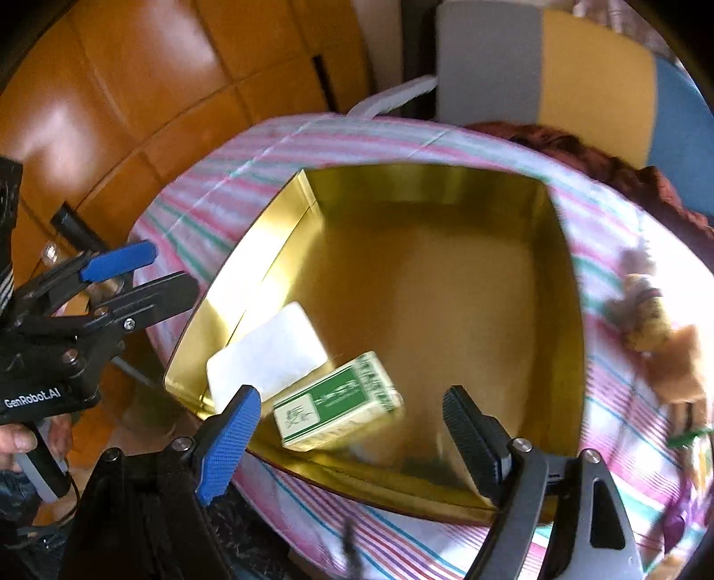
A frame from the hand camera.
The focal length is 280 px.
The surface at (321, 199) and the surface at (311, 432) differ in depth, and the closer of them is the surface at (311, 432).
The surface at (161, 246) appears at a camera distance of 40.1 centimetres.
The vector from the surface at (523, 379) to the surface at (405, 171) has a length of 22.2 centimetres.
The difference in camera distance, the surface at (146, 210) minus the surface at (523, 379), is 40.2 centimetres.
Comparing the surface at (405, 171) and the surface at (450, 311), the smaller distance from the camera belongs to the surface at (450, 311).
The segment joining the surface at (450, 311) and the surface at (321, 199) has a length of 20.8 centimetres.
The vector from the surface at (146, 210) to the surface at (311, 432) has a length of 77.3 centimetres.
